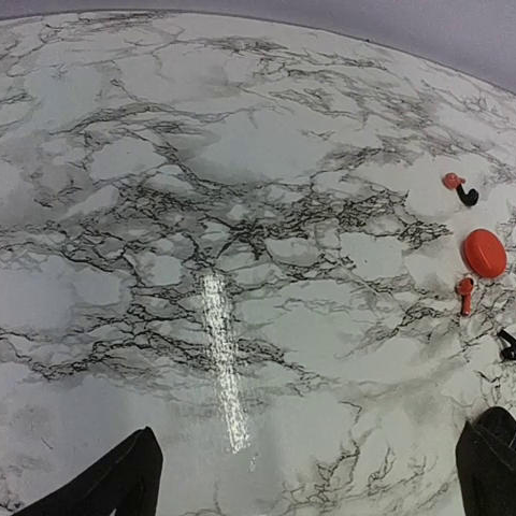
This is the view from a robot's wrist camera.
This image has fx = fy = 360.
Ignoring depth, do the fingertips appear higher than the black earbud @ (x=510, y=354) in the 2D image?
No.
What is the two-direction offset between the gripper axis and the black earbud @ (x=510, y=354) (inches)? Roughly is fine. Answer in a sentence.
It's 7 in right and 4 in down in the gripper's frame.
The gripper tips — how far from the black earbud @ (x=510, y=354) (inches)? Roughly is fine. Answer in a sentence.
From the end effector fingertips to the black earbud @ (x=510, y=354) it is 10 in.
